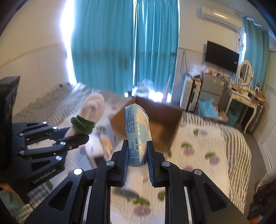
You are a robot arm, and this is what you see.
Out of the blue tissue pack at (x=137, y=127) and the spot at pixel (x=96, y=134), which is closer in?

blue tissue pack at (x=137, y=127)

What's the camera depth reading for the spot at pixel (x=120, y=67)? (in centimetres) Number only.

183.2

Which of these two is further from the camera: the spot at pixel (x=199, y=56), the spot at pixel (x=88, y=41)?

spot at pixel (x=199, y=56)

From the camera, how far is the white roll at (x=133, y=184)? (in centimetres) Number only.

23.4

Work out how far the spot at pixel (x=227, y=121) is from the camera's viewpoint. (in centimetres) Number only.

118.2

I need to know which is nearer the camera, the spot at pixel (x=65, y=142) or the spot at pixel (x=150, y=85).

spot at pixel (x=65, y=142)

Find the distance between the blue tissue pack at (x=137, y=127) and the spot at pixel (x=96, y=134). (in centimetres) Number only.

38.1

